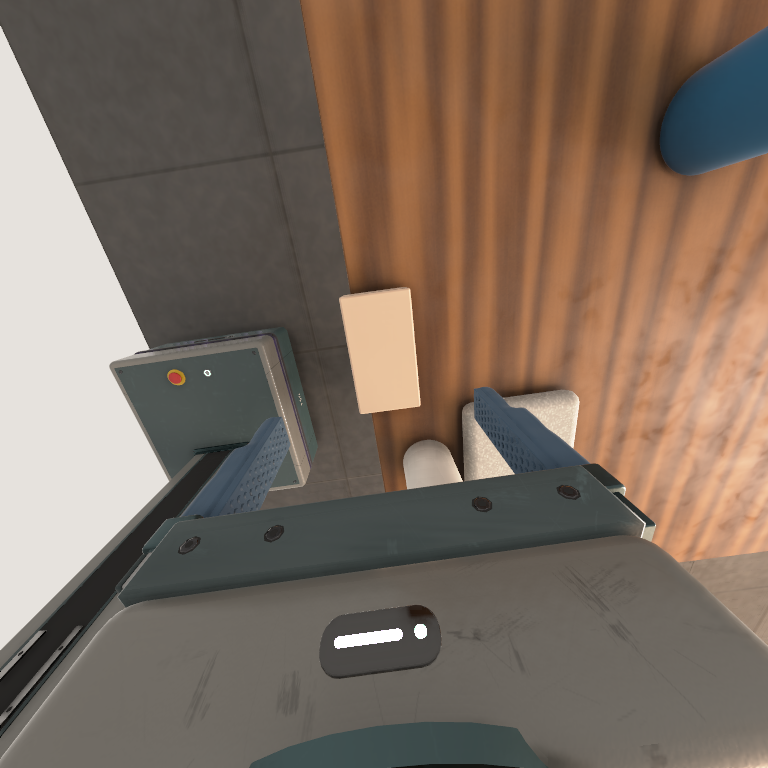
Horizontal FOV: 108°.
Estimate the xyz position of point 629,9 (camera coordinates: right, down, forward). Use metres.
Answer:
(0.171, -0.261, 0.192)

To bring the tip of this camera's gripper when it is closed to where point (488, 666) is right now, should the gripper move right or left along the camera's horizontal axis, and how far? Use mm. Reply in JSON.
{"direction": "right", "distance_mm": 17}

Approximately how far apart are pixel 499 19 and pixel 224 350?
0.789m

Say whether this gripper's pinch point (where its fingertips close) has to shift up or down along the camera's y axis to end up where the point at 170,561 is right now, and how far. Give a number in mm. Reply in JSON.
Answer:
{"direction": "down", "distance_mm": 21}

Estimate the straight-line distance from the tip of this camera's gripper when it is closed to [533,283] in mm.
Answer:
203

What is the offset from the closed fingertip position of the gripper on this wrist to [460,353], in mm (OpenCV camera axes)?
(79, -50, 115)

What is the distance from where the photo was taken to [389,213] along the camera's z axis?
23.1 cm

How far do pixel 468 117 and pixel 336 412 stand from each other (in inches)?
39.67

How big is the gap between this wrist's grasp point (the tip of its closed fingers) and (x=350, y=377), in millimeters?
925

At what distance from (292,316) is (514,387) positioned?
86.9 centimetres

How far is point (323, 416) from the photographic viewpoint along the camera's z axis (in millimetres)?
1135

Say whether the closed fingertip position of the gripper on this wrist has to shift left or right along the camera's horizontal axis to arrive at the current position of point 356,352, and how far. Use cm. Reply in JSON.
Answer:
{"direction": "left", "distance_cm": 2.2}

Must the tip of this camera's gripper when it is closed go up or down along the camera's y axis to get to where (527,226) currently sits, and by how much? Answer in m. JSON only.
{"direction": "up", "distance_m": 0.156}

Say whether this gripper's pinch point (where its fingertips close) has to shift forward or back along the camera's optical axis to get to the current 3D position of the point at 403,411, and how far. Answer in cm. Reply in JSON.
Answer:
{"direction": "forward", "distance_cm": 13.7}

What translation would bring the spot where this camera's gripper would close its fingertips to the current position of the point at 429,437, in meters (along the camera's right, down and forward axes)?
(0.054, 0.041, 0.150)

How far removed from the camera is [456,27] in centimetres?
19.2

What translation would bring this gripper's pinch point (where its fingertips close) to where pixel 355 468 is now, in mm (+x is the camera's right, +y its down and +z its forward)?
(-125, 358, 1071)

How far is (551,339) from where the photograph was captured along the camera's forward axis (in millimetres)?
276

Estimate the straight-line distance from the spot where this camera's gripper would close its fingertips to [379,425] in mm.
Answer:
144

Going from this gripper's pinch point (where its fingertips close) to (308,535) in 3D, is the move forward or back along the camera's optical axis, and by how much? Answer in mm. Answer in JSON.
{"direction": "back", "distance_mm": 98}
